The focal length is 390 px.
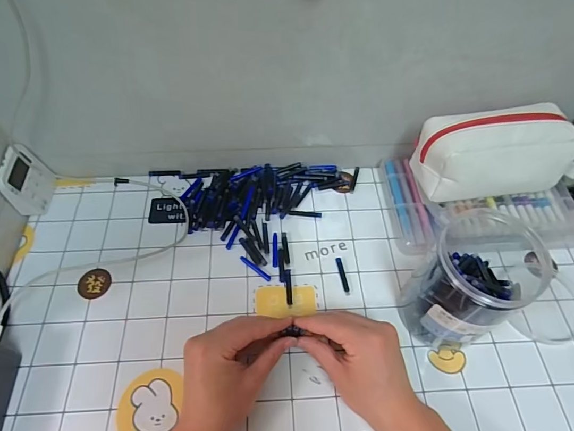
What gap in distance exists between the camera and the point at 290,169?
0.597m

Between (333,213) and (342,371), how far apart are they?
0.233m

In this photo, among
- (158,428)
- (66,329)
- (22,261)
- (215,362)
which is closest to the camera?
(215,362)

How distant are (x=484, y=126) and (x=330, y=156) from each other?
21.9cm

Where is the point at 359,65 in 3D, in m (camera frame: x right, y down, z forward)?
(0.087, -0.179, 0.467)

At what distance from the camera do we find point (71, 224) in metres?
0.547

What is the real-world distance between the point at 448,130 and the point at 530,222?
17.3cm

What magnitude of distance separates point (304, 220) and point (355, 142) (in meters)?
0.141

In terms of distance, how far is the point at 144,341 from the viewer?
455 millimetres

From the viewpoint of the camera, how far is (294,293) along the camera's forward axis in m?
0.495

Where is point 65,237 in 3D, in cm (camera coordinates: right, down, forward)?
(-30.3, 2.9, 53.5)

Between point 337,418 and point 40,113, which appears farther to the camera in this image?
point 40,113

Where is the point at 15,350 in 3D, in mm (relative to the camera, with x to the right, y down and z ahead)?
(-308, 153, 443)

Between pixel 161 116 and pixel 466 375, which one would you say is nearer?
pixel 466 375

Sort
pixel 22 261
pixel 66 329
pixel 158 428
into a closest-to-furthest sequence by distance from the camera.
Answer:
pixel 158 428, pixel 66 329, pixel 22 261

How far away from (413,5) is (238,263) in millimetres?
360

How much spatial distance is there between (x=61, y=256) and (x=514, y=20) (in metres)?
0.620

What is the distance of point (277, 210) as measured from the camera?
1.821 ft

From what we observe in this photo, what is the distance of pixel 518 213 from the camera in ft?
1.683

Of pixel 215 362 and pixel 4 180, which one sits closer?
pixel 215 362

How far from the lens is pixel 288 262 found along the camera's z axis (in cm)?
51.6

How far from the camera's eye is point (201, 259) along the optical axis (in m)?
0.516

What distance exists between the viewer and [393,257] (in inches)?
20.74
